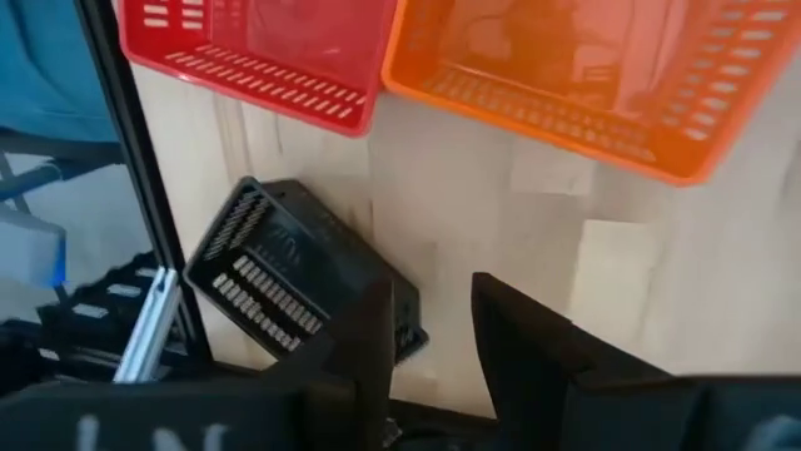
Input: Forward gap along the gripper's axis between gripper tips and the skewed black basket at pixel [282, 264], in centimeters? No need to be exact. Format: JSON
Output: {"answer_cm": 21}
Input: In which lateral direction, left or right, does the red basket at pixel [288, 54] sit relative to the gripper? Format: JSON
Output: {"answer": "left"}
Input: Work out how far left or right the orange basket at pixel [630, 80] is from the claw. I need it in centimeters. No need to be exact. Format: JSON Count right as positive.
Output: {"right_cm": 11}
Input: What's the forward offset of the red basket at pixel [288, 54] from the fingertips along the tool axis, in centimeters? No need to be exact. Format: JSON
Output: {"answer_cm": 19}
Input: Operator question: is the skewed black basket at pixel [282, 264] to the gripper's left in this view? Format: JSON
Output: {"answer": true}
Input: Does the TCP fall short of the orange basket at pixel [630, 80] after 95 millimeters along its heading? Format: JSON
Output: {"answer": true}
